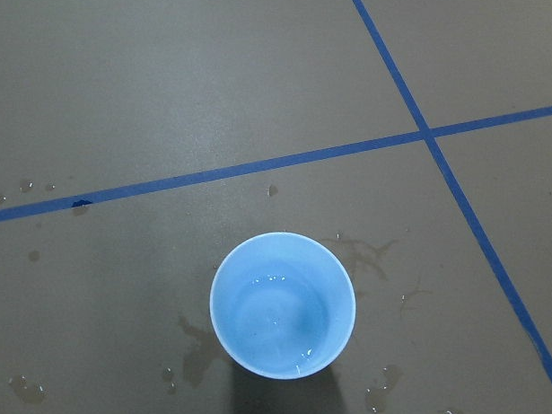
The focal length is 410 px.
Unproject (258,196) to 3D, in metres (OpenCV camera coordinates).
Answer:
(-0.015, -0.009, 0.337)

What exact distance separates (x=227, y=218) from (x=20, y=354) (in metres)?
0.165

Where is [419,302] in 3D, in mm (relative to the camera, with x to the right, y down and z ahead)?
(107, 71, 307)

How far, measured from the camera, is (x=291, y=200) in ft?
1.107

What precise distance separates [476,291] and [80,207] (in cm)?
31.1

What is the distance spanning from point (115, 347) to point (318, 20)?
1.202ft

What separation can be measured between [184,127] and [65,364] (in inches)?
8.03

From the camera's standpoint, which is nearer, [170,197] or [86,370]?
[86,370]

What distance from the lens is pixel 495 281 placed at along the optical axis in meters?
0.319

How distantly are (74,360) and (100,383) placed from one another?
0.023 meters

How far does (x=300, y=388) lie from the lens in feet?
0.898

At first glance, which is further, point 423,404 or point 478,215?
point 478,215

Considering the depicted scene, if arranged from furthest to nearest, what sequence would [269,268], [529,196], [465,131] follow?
[465,131] → [529,196] → [269,268]

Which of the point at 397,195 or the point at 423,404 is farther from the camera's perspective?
the point at 397,195

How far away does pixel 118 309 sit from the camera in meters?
0.288

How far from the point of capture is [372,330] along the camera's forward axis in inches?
11.62

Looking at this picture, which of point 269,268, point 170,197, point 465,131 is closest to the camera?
point 269,268

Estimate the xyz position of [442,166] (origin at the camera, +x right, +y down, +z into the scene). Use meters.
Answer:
(0.147, -0.036, 0.366)

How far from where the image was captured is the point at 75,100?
36.7 centimetres

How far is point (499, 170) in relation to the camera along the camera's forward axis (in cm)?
36.8

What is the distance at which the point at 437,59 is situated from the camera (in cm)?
42.6

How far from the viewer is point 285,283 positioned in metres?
0.282

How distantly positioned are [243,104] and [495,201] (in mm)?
236
